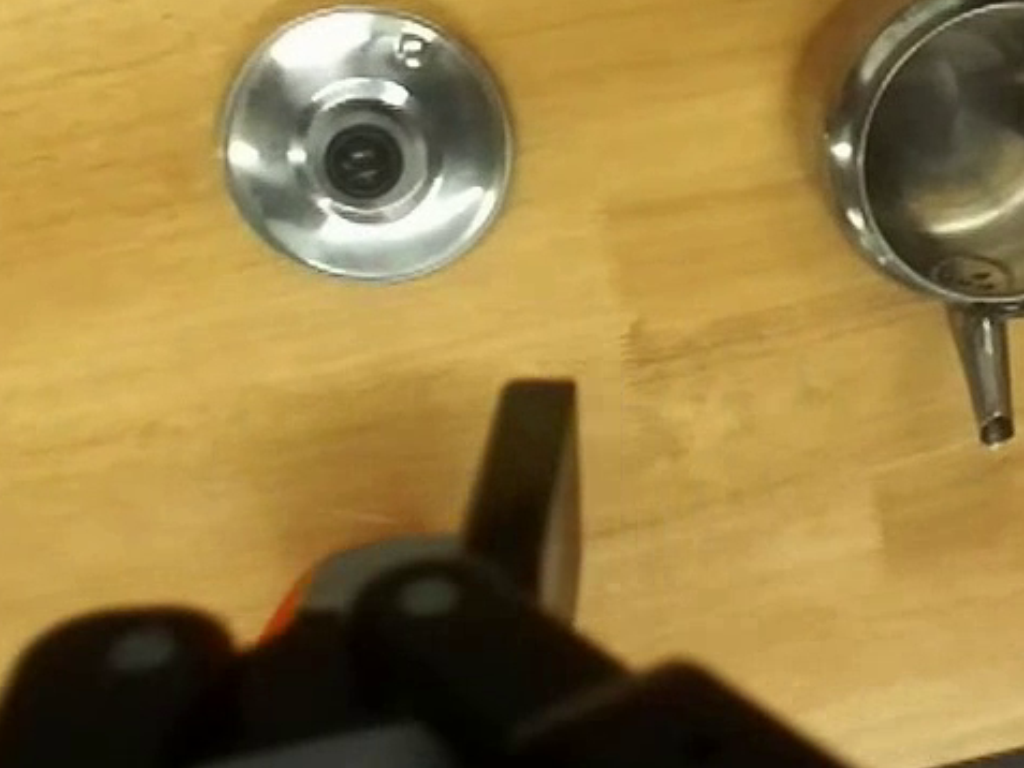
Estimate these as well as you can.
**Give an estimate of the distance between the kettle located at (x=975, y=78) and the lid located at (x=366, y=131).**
about 209 millimetres

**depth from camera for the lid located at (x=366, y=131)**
about 509 millimetres

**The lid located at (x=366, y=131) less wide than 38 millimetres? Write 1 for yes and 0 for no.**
0

